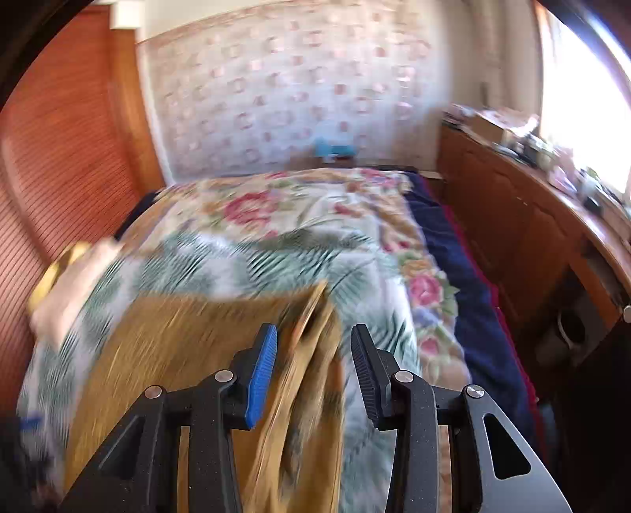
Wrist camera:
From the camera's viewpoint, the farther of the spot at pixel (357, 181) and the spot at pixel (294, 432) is the spot at pixel (357, 181).
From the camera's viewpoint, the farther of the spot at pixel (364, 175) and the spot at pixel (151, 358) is the spot at pixel (364, 175).
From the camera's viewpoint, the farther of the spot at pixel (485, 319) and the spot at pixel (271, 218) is the spot at pixel (271, 218).
